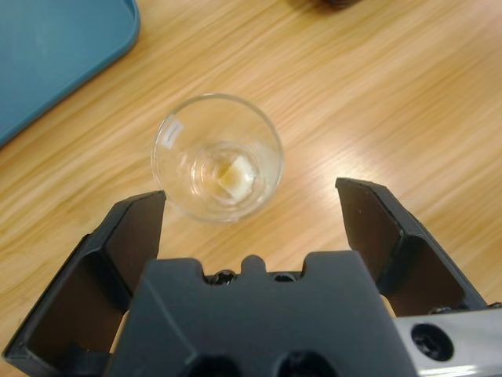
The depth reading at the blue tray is 19.9 cm.
